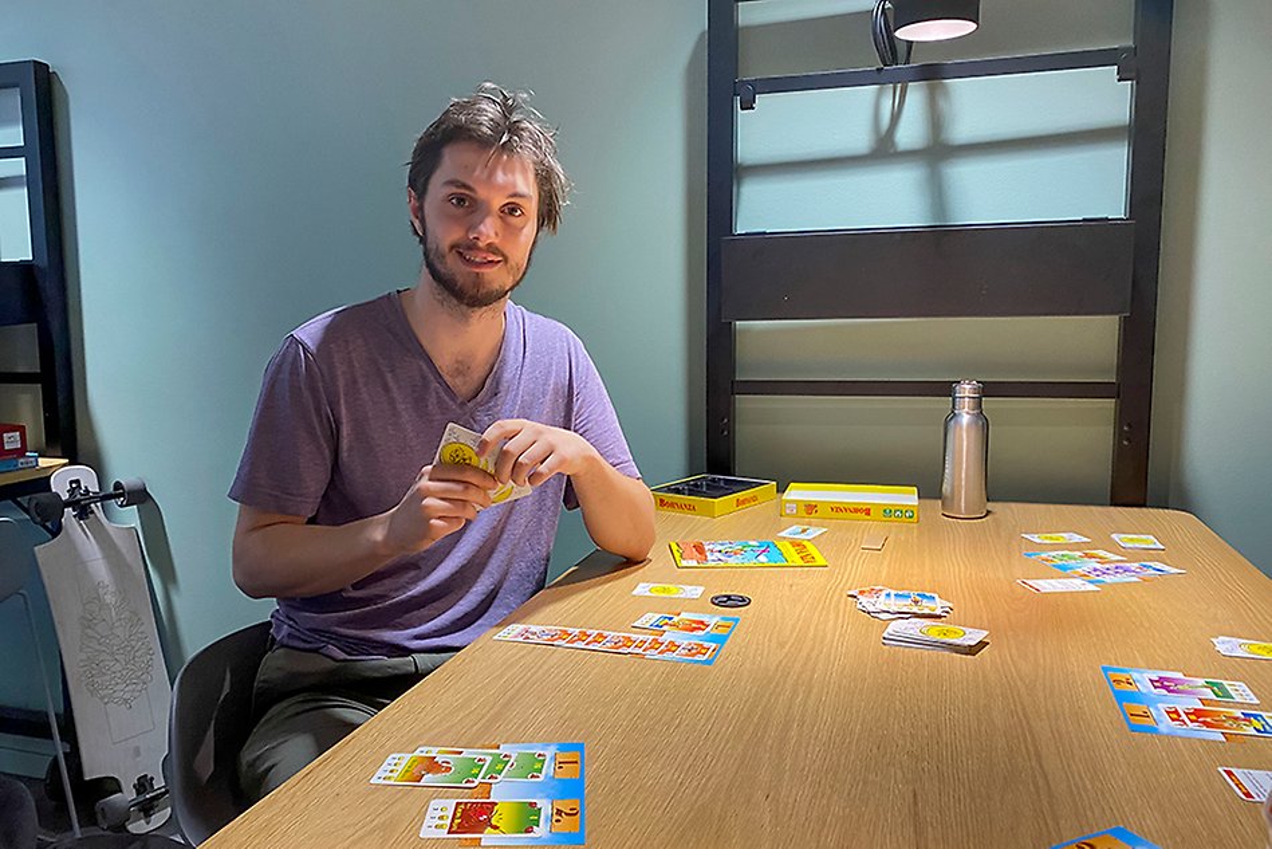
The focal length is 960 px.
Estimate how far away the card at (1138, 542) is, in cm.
151.8
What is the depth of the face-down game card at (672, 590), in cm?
130.2
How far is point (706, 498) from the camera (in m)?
1.820
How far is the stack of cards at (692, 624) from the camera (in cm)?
116.4
